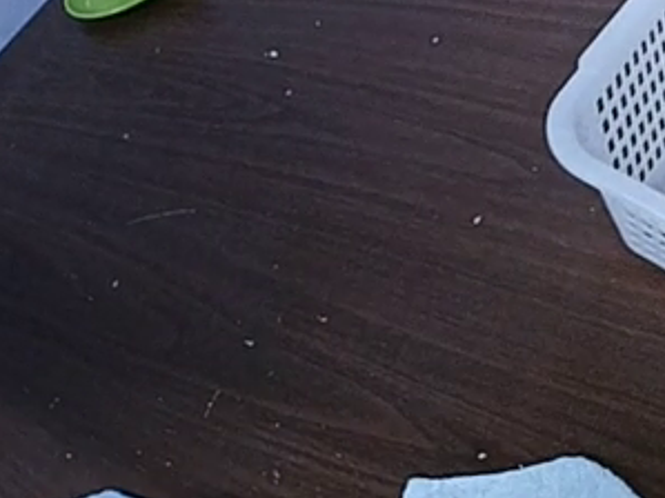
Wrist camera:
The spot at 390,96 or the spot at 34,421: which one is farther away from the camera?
spot at 390,96
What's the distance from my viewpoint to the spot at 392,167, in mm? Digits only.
509
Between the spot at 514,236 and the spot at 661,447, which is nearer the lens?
spot at 661,447
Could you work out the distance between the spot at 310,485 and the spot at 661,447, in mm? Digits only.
186
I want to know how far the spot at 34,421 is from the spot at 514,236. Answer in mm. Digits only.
331
